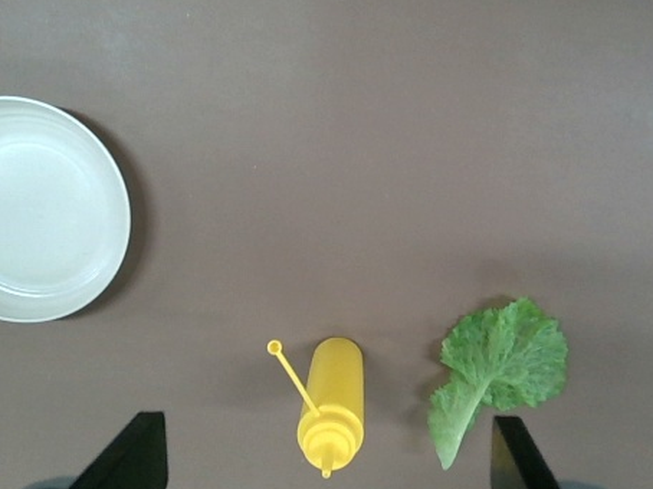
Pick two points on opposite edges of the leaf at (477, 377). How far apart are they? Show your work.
True size ≈ 14.2 cm
Opposite edges: (430, 409), (557, 324)
Apparent size = √((557 − 430)² + (409 − 324)²) = 153 px
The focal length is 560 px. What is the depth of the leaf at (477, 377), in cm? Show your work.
Depth = focal length × true size / apparent size = 560 × 14.2 / 153 = 52.0 cm
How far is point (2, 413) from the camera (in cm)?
53.4
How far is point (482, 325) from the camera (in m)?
0.52
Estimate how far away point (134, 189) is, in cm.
50.1
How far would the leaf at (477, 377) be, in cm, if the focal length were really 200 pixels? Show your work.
Depth = focal length × true size / apparent size = 200 × 14.2 / 153 = 18.6 cm
